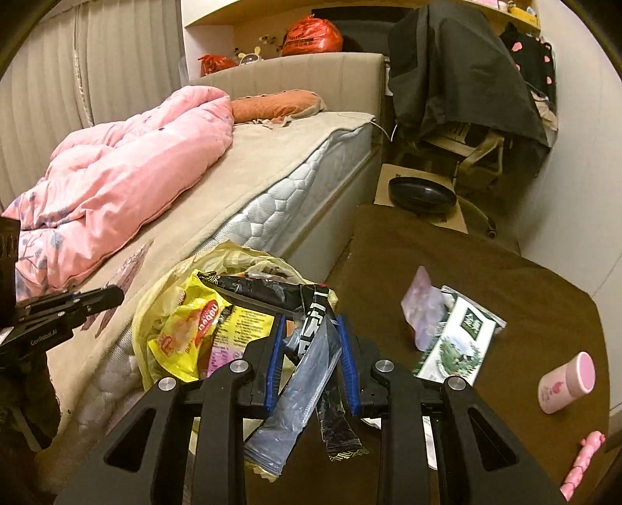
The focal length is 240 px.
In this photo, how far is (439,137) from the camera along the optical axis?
31.66 inches

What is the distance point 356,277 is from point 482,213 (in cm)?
118.9

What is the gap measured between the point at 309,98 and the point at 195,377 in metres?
1.16

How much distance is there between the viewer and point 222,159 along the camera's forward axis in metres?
0.59

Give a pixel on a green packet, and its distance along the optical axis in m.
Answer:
[455, 342], 0.173 m

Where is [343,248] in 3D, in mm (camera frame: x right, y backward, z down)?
(137, -1012, -55)

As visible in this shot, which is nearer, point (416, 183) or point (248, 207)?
point (248, 207)

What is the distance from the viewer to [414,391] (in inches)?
2.39

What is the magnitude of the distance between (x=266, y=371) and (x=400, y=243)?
0.27 m

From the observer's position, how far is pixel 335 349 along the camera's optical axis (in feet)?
0.32

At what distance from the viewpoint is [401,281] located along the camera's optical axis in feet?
0.86

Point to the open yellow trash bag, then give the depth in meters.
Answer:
(241, 253), 0.319 meters

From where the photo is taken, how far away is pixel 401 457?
3.8cm

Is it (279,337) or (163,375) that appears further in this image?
(163,375)

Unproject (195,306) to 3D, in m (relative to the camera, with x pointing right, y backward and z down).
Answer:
(-0.138, -0.259, 0.054)

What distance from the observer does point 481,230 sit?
1.07m

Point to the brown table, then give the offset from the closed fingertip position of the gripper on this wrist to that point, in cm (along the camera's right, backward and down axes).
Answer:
(486,280), offset (23.4, -13.1, -1.0)

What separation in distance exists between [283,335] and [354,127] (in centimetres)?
84.8

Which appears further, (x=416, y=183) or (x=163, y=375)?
(x=416, y=183)

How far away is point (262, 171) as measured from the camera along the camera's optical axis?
0.50 m
